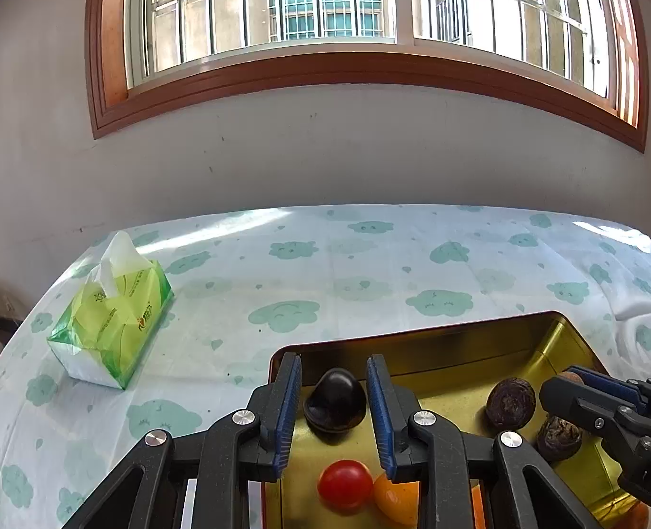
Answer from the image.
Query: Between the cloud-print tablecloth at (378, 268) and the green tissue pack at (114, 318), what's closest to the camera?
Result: The green tissue pack.
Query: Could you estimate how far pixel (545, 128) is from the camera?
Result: 47.5 cm.
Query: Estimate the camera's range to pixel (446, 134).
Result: 52.2 cm.
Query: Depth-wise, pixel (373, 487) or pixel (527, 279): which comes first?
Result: Pixel (373, 487).
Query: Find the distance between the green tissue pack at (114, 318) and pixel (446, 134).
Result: 62.0 cm.
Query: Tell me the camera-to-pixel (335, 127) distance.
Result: 53.6 cm.
